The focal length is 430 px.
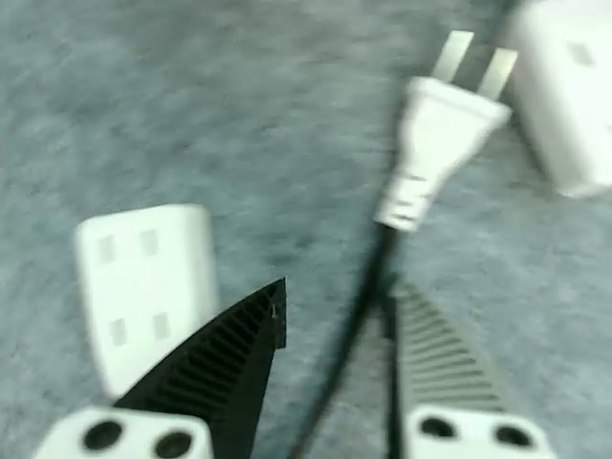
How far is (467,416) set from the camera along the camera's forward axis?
77 mm

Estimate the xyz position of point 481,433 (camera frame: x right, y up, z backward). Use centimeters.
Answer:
(3.1, -3.5, -7.4)

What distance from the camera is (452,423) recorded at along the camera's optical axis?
7.6 cm

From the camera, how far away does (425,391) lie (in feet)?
0.275

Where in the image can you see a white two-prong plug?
(435, 135)

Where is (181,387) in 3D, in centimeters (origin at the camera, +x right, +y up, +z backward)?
(-2.4, -3.3, -8.8)

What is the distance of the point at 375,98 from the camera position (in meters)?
0.143

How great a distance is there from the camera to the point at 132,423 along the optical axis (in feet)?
0.244

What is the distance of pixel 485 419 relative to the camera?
77mm

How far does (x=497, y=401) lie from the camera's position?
83 millimetres

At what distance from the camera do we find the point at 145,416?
0.076 metres
